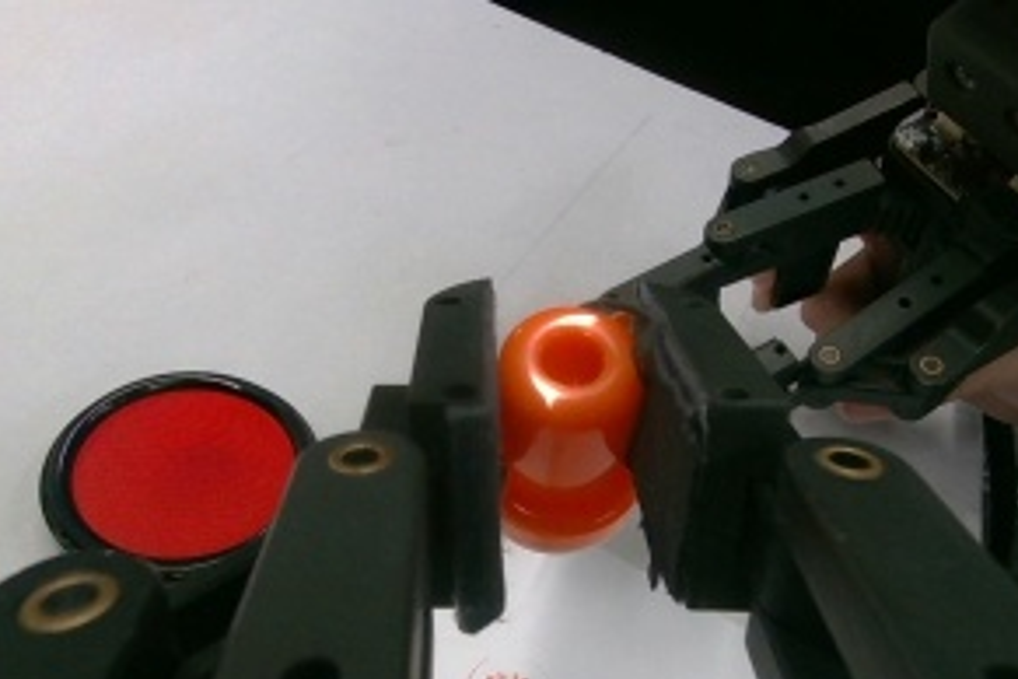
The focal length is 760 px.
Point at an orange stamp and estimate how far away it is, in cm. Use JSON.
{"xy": [568, 425], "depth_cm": 9.6}
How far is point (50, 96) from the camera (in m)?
0.310
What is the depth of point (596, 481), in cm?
10.2
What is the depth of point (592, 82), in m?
0.440
